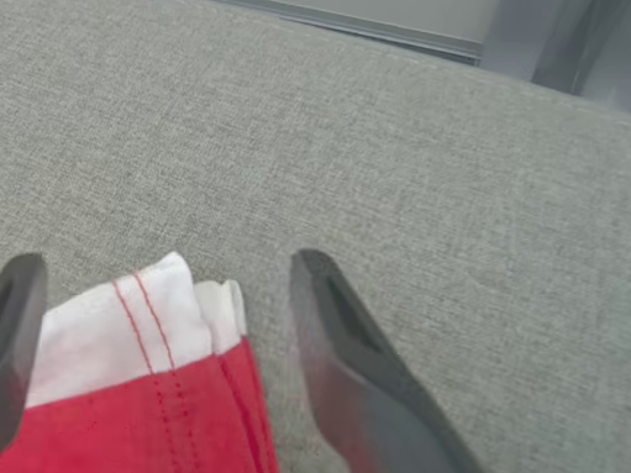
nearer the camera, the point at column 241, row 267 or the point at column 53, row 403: the point at column 53, row 403
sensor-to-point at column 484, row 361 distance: 18.5 centimeters
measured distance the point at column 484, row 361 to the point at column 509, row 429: 1.7 centimeters
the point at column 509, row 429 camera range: 17.8 centimeters
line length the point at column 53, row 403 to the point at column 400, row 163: 12.9 centimeters
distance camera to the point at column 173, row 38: 22.0 centimeters
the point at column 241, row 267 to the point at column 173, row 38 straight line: 9.5 centimeters
